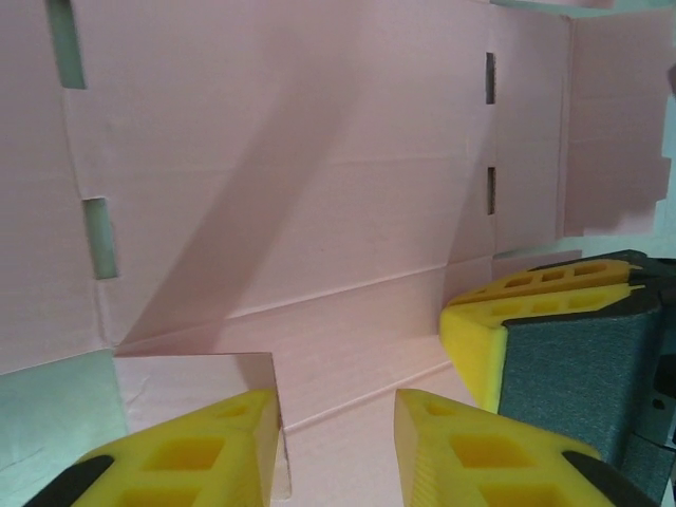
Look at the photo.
how far the spot at 120,143 from the spot at 661,356
[A] 0.072 meters
[B] 0.152 meters
B
Distance of the spot at 326,182 from the lens?
[A] 0.272 meters
[B] 0.550 meters
[C] 0.134 meters
[D] 0.066 meters
C
Next, the distance between the spot at 354,152 and the spot at 550,362.
[A] 0.018 meters
[B] 0.089 meters
[C] 0.031 meters
[D] 0.052 meters
B
Tell me how far into the scene the spot at 120,143 sits, measured from the camera.
[A] 0.253 meters
[B] 0.161 meters
[C] 0.103 meters
[D] 0.397 meters
C
Estimate the distance from the camera to the spot at 354,152.
[A] 0.085 meters
[B] 0.139 meters
B
In this picture, how far from the camera is the spot at 550,362?
[A] 0.238 meters
[B] 0.120 meters
B
